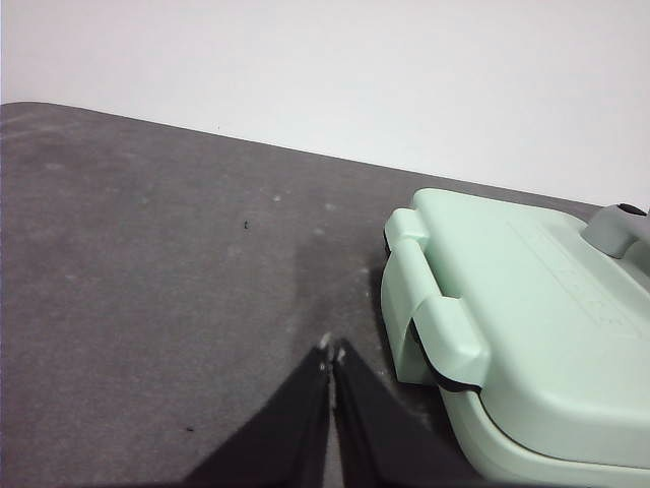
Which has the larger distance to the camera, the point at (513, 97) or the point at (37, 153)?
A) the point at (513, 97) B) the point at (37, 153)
A
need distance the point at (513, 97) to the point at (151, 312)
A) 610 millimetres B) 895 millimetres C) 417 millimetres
A
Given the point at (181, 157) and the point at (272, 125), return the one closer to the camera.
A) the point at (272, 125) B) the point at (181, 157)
B
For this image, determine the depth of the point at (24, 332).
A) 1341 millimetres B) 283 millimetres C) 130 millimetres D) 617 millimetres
B
